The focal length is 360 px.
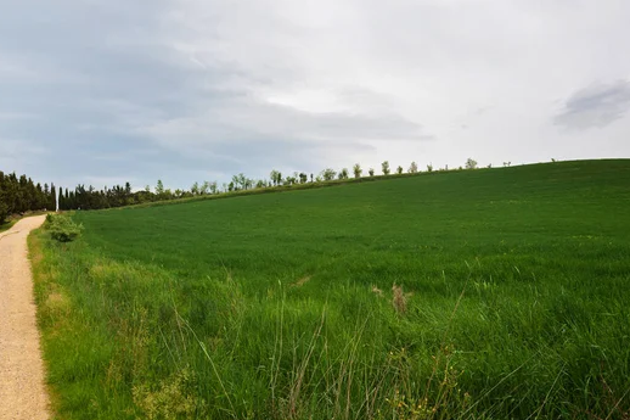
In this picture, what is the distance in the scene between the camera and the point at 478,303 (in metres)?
7.54

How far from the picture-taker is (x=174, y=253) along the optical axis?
77.7 feet

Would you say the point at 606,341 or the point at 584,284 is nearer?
the point at 606,341

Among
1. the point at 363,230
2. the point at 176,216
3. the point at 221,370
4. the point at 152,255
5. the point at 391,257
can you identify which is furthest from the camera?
the point at 176,216

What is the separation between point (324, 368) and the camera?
4.87 metres

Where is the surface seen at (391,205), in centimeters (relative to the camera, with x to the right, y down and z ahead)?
(1137, -68, 5248)

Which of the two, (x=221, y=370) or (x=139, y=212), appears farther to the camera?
(x=139, y=212)

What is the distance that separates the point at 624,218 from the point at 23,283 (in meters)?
40.0

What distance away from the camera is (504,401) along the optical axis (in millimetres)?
3666

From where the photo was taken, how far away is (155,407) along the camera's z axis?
4286 millimetres

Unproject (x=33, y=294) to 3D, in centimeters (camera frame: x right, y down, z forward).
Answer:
(-919, 276, 1197)

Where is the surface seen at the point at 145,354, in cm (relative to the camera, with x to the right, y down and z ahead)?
(-278, 239, 593)

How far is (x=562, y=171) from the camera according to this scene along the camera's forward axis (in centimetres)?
6685

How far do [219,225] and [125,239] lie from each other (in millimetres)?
11546

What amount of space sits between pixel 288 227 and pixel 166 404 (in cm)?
3568

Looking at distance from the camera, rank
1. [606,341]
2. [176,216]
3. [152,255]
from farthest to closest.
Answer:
[176,216] > [152,255] > [606,341]

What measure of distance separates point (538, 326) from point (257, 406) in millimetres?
4215

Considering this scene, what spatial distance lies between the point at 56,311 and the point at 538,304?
1065 cm

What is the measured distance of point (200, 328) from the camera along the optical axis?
24.5 ft

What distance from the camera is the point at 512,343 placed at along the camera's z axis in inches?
179

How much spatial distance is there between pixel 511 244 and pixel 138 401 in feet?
61.7

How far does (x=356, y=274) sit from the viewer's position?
13.5 meters

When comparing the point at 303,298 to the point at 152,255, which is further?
the point at 152,255
